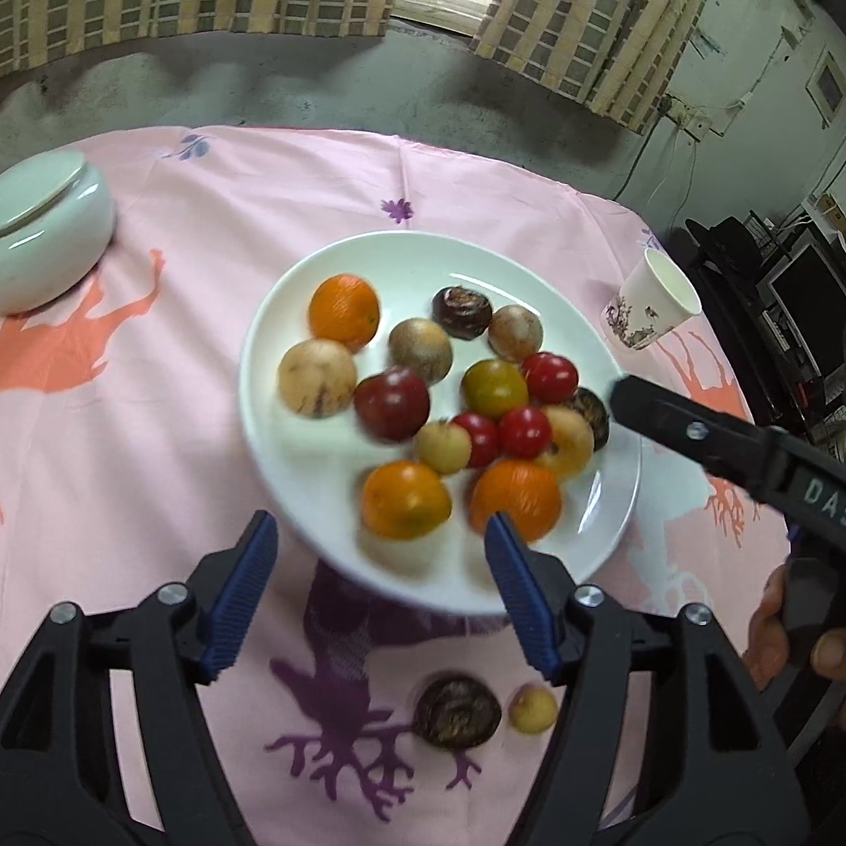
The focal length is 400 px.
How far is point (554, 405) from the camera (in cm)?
21.8
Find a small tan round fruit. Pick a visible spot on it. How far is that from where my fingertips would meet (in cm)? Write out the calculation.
Where the fingertips would meet: at (378, 518), depth ~ 13.1 cm
Small tan round fruit: at (315, 371), depth ~ 19.4 cm
Ahead = object depth - fingertip depth = 19.4 - 13.1 = 6.3 cm
Right of the fingertips ~ -3.1 cm
Down from the fingertips ~ -5.5 cm
Straight-line distance = sqrt(ahead**2 + right**2 + down**2) = sqrt(6.3**2 + (-3.1)**2 + (-5.5)**2) = 8.9 cm
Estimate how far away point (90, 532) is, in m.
0.162
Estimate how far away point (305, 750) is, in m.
0.140
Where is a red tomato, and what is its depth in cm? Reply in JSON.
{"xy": [550, 377], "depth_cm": 21.4}
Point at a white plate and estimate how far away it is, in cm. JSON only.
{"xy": [315, 465], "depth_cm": 20.5}
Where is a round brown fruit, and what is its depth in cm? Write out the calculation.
Pixel: (420, 345)
Edges: (392, 330), (451, 365)
Size in the image = sqrt((451 - 392)**2 + (365 - 330)**2) = 69 px
Real size ~ 3.9 cm
Distance = focal length * real size / size in the image = 400 * 3.9 / 69 = 22.6 cm
